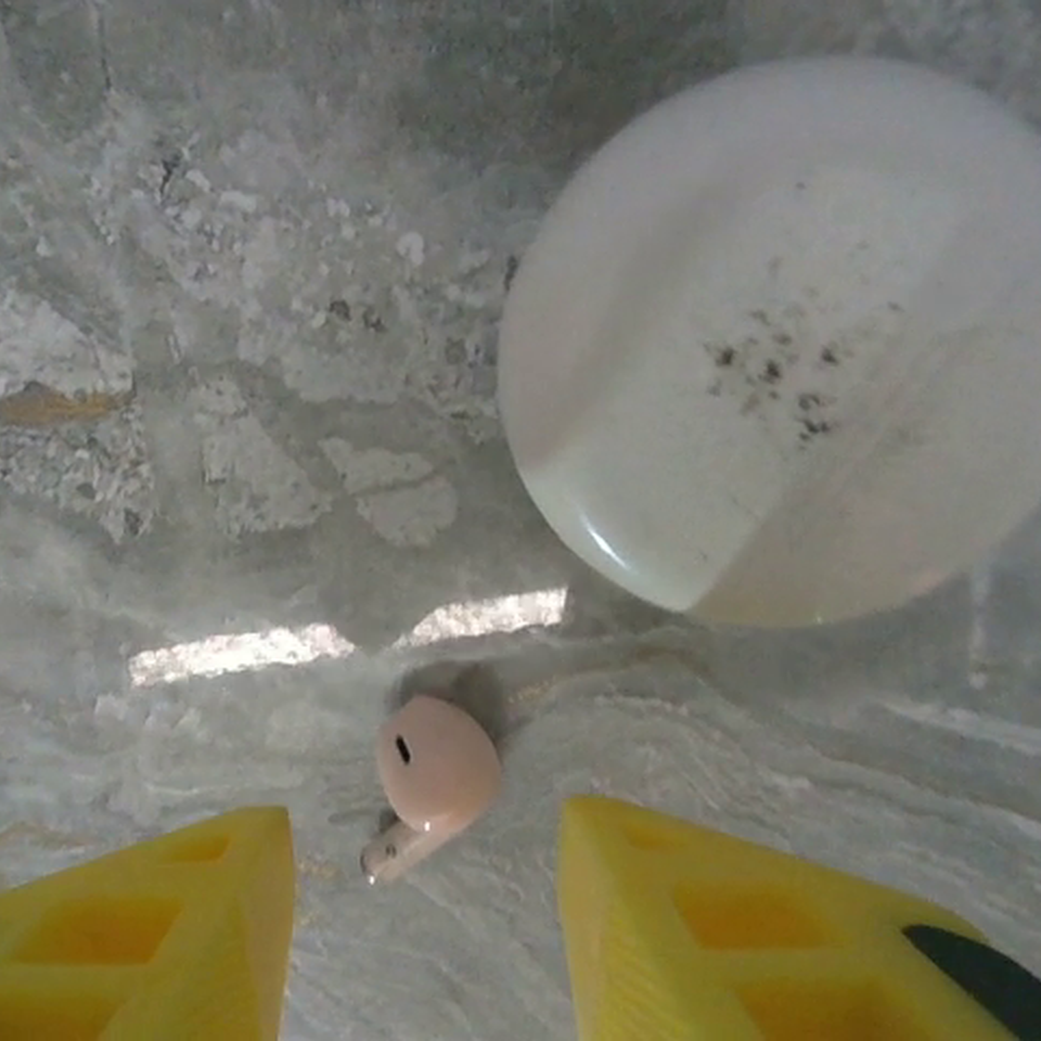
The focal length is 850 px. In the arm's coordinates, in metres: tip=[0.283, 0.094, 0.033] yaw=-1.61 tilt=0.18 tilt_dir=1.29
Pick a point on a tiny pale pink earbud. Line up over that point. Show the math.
Tiny pale pink earbud: at (437, 760)
Spot straight below the gripper: (443, 768)
Error right in the picture: about -0.001 m
Error up in the picture: about 0.001 m
Picture right, in the arm's axes = (cos(yaw), sin(yaw)) = (cos(-1.61), sin(-1.61)) = (-0.039, -0.999)
Picture up, in the arm's axes = (-sin(yaw), cos(yaw)) = (0.999, -0.039)
Move = error right * picture right + error up * picture up = -0.001 * (-0.039, -0.999) + 0.001 * (0.999, -0.039) = (0.001, 0.001) m
Target = tip + move = (0.283, 0.094) + (0.001, 0.001) = (0.284, 0.095) m
Distance to move = sqrt(0.001^2 + 0.001^2) = 0.001 m
Already lined up (within 0.02 m)? 0.001 < 0.02, so yes
